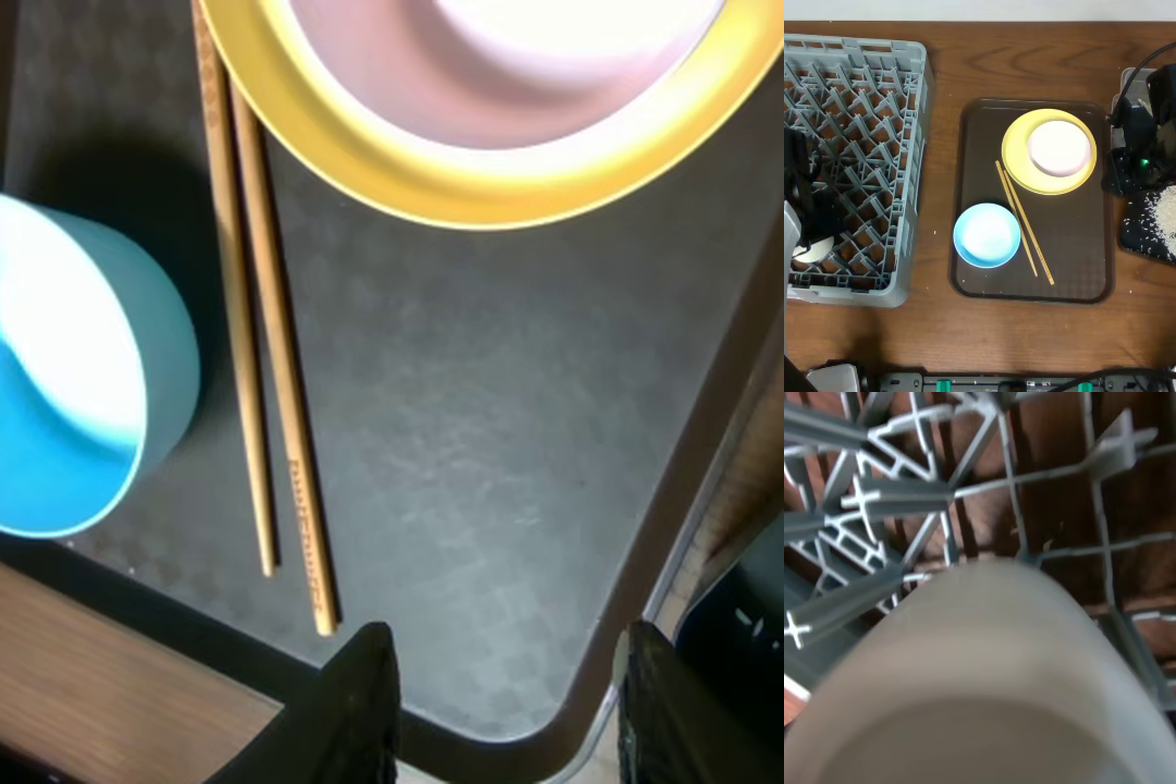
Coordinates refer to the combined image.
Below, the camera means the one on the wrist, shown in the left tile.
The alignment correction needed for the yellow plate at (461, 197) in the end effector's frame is 1.3 cm to the left and 3.6 cm up.
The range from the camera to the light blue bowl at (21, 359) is 30.5 cm.
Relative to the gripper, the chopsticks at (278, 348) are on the left.
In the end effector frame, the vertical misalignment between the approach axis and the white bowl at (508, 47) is 7.8 cm up.
